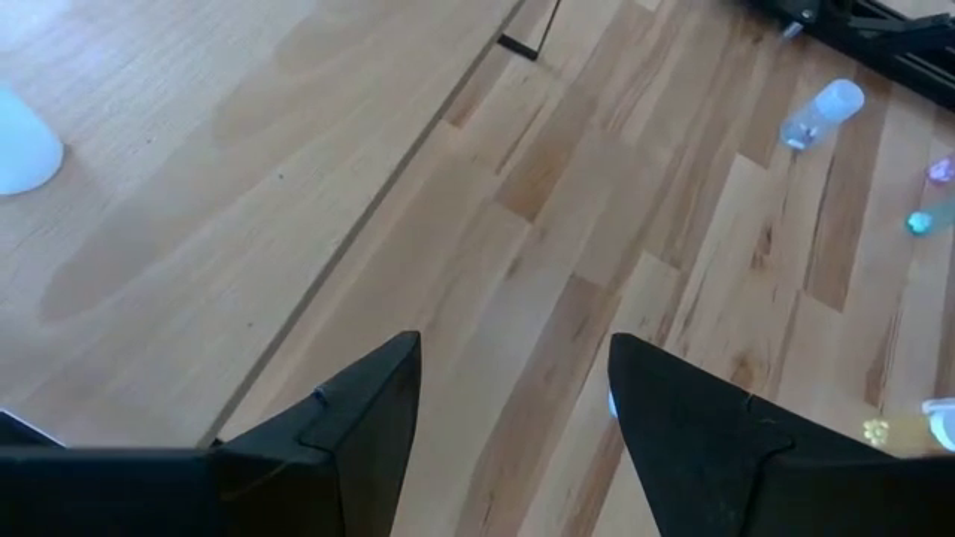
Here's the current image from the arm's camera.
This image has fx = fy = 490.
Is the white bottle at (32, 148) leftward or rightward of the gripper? Left
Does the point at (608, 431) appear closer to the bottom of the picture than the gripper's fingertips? Yes
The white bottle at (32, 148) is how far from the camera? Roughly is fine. 179 millimeters
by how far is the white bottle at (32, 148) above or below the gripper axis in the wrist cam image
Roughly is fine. Up: 38 millimeters
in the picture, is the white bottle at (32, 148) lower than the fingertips No
